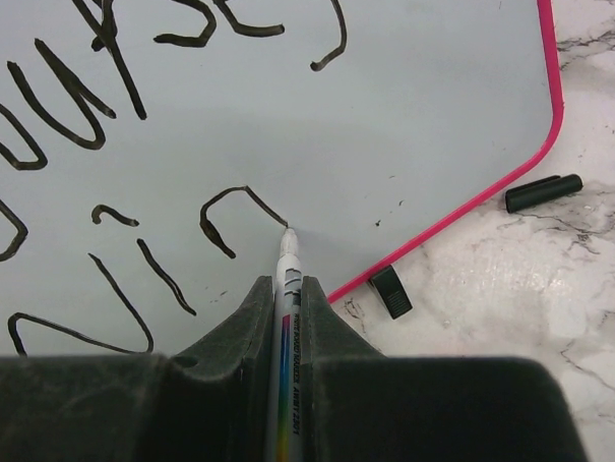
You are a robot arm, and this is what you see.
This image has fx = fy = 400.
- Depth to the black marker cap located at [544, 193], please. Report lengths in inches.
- Estimated at 8.8 inches.
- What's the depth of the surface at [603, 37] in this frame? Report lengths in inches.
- The depth is 9.7 inches.
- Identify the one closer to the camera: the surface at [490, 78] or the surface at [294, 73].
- Should be the surface at [294, 73].
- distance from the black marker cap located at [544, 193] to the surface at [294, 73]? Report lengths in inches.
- 6.3 inches
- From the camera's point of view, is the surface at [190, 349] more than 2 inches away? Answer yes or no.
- Yes
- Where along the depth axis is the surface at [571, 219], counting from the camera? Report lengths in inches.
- Depth: 8.9 inches.
